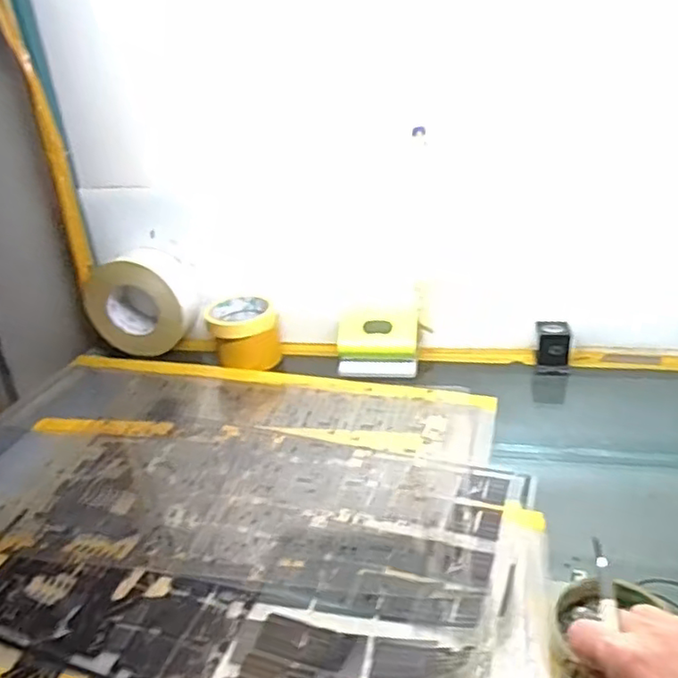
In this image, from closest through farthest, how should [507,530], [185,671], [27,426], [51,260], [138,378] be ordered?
[185,671] < [507,530] < [27,426] < [138,378] < [51,260]

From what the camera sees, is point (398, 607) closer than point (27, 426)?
Yes

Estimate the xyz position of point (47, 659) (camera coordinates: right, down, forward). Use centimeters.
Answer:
(-21.1, 23.3, 44.7)

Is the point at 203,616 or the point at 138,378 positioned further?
the point at 138,378

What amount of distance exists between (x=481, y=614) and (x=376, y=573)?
3.40 inches

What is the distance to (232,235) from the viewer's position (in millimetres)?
893

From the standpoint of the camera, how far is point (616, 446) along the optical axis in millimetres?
895

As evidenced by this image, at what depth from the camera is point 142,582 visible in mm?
509

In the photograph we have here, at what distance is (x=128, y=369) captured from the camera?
2.902ft

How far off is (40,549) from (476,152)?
0.716 metres

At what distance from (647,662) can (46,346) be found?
3.526 ft

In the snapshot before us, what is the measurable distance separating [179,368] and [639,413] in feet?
2.185

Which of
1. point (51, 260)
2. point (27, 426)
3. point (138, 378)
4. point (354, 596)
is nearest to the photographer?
point (354, 596)

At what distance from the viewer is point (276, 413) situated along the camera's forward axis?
2.377 feet

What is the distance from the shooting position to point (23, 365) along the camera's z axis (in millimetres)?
1113

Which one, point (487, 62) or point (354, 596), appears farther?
point (487, 62)

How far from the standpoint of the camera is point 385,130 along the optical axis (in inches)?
34.03

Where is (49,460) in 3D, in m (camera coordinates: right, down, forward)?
(-0.316, 0.133, 0.673)

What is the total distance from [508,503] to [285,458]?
0.229 meters

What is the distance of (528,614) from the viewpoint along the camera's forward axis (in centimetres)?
45.1

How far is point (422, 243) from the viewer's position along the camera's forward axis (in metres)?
0.922

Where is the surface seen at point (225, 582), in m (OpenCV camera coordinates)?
(-0.092, 0.197, 0.499)
